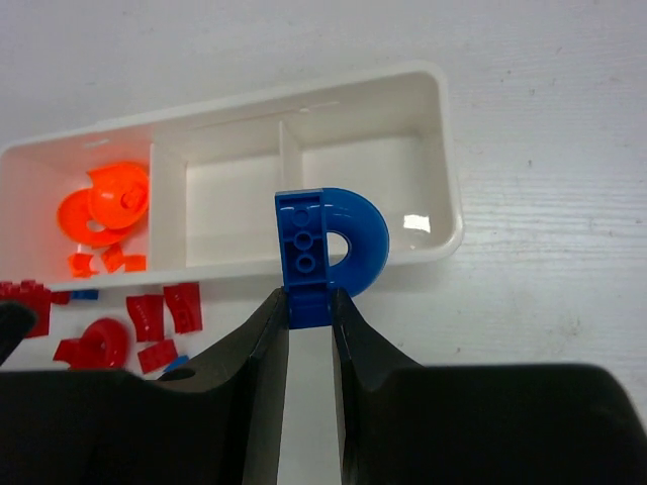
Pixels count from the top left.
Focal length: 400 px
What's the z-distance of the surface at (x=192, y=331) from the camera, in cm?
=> 26.2
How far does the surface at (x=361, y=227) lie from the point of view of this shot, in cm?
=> 13.7
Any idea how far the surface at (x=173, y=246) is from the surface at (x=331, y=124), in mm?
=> 128
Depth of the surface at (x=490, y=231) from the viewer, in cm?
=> 23.3
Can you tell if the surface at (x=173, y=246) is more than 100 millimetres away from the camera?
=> Yes.
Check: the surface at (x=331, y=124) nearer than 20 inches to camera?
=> Yes.
